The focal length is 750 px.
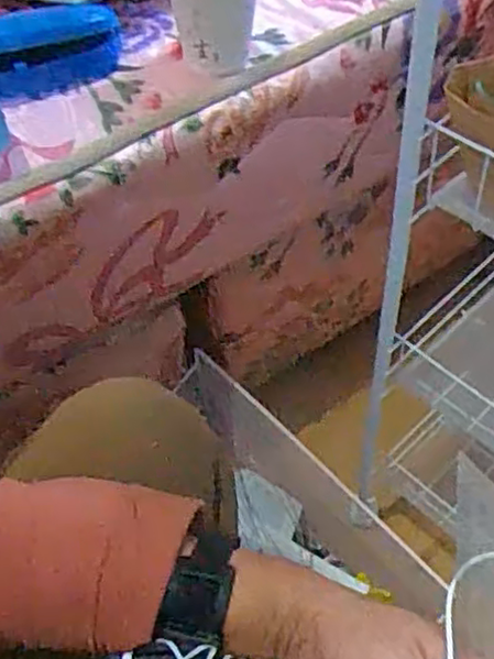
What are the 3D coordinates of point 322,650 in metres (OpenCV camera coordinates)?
(0.038, 0.161, 0.370)

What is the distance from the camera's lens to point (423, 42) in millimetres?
413

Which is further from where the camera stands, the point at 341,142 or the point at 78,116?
the point at 341,142

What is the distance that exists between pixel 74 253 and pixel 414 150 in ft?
0.846

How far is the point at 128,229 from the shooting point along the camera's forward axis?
58.9 centimetres

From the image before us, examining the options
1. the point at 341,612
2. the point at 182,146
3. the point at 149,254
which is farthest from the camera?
the point at 149,254

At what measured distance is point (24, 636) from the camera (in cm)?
41.5

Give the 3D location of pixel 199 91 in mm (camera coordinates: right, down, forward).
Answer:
(-34, -179, 581)

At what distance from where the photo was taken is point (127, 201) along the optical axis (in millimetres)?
570

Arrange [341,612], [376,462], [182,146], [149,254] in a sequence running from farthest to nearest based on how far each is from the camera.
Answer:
[376,462] → [149,254] → [182,146] → [341,612]

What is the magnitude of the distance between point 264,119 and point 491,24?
0.261 meters

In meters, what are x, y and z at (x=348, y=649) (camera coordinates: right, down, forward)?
(0.049, 0.155, 0.356)

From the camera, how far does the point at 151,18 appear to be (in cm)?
63.7

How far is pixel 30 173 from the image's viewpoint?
0.534 metres

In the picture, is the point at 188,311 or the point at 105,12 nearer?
the point at 105,12

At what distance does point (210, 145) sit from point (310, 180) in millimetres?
131

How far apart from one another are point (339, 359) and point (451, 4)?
0.476 m

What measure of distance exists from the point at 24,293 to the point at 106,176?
10.6 cm

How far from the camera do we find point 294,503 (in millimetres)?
834

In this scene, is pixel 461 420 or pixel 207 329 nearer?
pixel 461 420

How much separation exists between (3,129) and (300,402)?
1.904 ft

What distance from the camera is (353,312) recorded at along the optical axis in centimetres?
95.3

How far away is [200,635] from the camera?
394 millimetres
